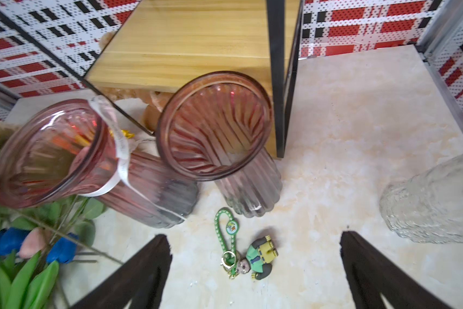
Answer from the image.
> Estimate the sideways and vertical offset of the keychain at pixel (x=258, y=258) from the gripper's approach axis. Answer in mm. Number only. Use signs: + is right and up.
(5, -176)
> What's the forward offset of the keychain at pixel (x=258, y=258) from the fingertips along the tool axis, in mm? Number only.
109
